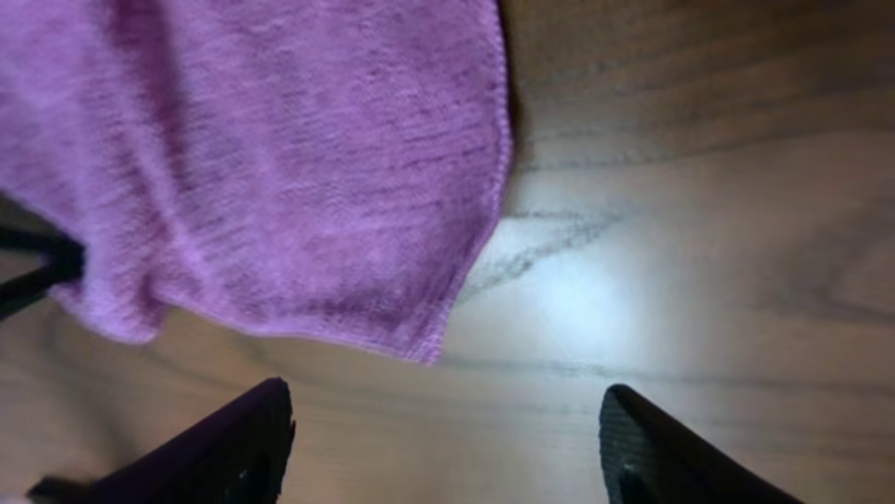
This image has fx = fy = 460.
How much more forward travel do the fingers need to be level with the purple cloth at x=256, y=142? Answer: 9.5 centimeters
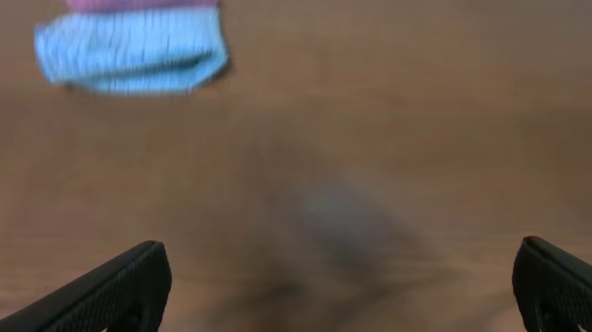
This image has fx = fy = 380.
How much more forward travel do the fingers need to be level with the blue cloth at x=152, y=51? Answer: 27.6 centimeters
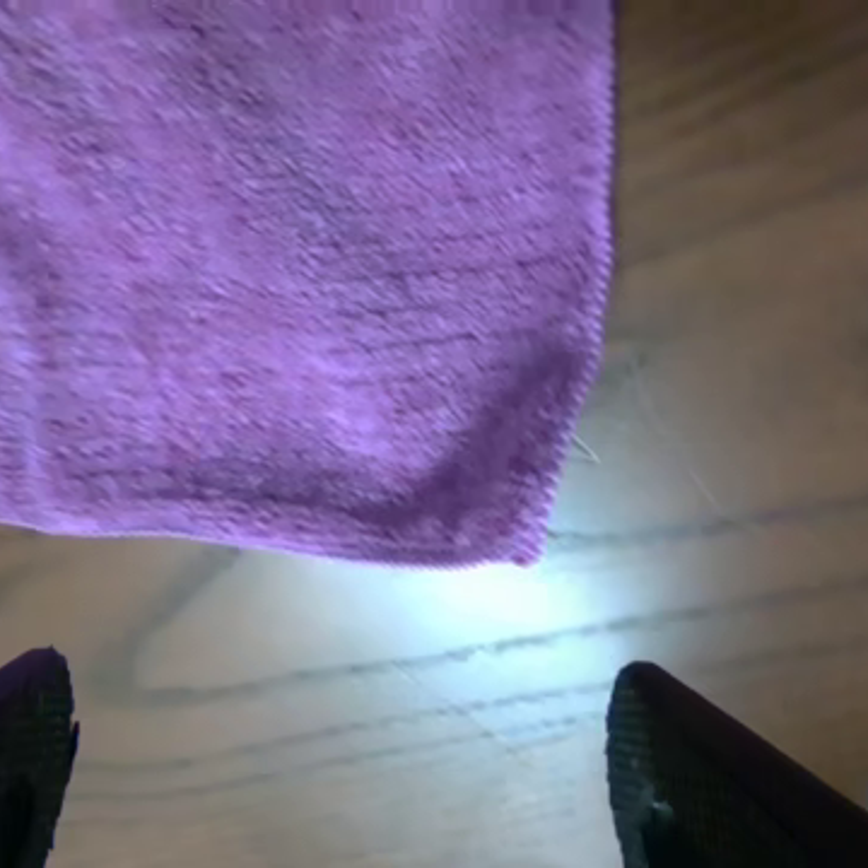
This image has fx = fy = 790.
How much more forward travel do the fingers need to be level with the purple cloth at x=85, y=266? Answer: 12.0 centimeters
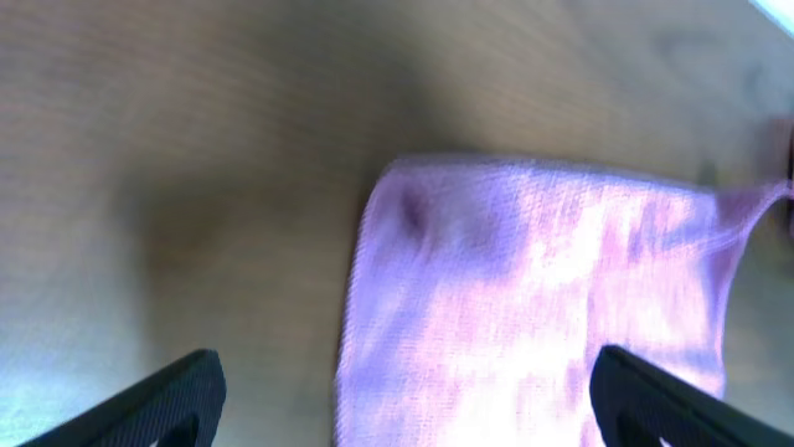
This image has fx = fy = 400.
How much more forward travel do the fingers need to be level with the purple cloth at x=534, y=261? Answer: 11.6 centimeters
